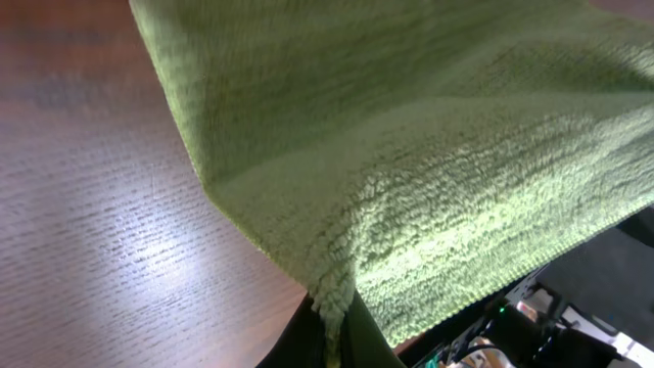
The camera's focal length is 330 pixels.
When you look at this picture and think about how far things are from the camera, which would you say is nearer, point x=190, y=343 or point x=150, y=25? point x=150, y=25
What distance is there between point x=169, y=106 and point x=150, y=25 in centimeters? 3 centimetres
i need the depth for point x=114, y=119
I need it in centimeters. 13 centimetres
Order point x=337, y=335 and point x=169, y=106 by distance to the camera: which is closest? point x=337, y=335
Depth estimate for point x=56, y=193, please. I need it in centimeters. 13 centimetres
